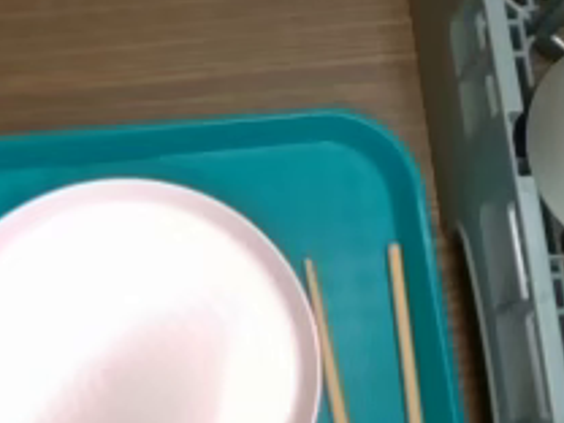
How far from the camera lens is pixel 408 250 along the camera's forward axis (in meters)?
0.456

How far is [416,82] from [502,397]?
0.181 m

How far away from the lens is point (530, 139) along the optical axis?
41.6cm

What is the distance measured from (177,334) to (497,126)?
7.33 inches

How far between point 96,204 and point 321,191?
0.373 ft

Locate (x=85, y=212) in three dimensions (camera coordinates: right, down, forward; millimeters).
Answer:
(-96, 1, 451)

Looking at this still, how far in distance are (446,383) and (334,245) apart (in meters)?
0.091

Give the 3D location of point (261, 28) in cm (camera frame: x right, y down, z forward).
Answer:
(-1.0, -10.0, 48.9)

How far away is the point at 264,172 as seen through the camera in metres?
0.467

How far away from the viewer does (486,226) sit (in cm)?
41.3

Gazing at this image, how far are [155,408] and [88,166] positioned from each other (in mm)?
127

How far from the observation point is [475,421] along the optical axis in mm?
442

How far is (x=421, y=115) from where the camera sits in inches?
18.99

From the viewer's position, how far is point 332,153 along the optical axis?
47.1cm

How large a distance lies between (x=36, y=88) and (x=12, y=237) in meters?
0.082

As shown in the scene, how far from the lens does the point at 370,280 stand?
456 mm

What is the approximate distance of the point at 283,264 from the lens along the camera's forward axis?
445 mm

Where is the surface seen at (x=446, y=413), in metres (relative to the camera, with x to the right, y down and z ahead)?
(0.082, 0.101, 0.433)
